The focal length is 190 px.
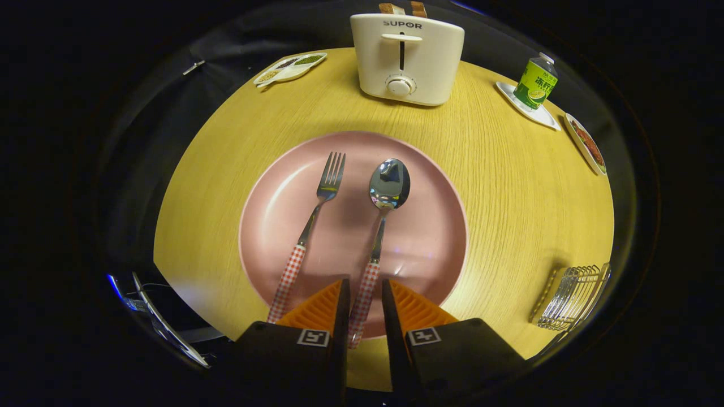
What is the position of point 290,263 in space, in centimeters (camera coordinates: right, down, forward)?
(-6.4, 5.0, 14.0)

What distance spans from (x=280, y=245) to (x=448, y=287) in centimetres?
15.8

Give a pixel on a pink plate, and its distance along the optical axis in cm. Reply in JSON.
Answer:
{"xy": [435, 226], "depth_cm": 15.7}

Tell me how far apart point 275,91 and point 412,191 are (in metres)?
0.346

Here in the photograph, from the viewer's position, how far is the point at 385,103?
21.6cm

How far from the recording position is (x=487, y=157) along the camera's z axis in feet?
0.591

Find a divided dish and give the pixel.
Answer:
(290,68)

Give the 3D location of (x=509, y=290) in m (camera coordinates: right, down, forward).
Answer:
(0.155, 0.099, 0.138)

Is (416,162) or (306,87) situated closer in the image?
(416,162)

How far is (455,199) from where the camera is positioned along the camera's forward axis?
0.480 ft

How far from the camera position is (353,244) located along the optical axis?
0.163 metres

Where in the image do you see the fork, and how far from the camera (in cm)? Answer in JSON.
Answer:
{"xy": [316, 208], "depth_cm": 16.9}

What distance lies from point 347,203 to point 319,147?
73 mm

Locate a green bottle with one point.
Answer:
[535, 82]

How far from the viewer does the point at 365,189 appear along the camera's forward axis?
17.5 centimetres

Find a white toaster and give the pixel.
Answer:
[404, 60]

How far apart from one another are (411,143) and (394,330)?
201 mm

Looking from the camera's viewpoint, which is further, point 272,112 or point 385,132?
point 272,112

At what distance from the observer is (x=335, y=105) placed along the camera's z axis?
22.2 cm

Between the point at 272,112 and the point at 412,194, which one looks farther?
the point at 272,112

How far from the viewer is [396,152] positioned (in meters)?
0.171

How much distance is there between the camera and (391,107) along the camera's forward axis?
21.3cm

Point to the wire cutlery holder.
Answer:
[573, 297]
